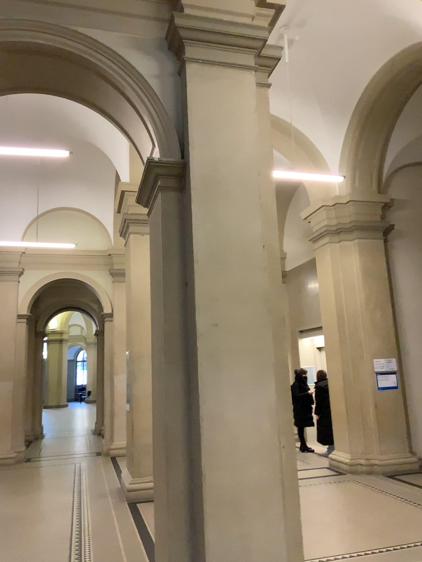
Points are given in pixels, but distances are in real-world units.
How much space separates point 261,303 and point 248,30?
6.72 feet

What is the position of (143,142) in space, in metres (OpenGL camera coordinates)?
(-0.58, 1.15, -4.04)

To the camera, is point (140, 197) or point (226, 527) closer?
point (226, 527)

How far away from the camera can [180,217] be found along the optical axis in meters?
3.25

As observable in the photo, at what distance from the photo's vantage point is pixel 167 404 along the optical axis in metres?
3.15

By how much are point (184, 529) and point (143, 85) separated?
3.07 meters

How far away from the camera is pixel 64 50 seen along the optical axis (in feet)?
11.1

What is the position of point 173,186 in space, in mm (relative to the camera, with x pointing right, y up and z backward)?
(-259, 628, -3318)

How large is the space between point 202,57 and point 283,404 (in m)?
2.55

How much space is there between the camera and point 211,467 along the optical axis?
9.43 ft

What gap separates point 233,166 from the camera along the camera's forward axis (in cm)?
334

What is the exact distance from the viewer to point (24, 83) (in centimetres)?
372

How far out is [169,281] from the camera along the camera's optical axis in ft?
10.5

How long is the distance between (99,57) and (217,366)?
2.38 meters

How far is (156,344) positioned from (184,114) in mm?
1658

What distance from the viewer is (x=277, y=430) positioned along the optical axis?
3.07 m

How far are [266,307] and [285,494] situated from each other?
1.23 m

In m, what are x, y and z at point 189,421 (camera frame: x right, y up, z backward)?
(-0.14, -0.97, -3.08)

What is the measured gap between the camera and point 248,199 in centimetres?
331
